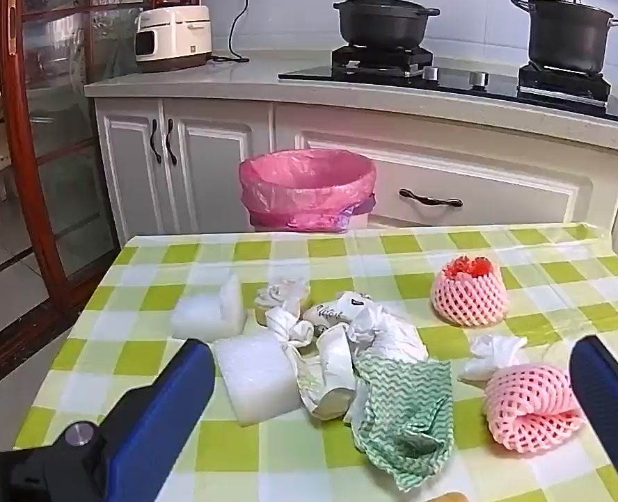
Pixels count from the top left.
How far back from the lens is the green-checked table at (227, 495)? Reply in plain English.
Around 30.5 cm.
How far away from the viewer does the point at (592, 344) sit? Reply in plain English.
Roughly 9.4 cm from the viewpoint.
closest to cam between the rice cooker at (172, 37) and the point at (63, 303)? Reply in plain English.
The rice cooker at (172, 37).
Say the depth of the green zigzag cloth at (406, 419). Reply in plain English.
Looks like 32.9 cm.
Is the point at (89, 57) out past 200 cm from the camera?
Nope.
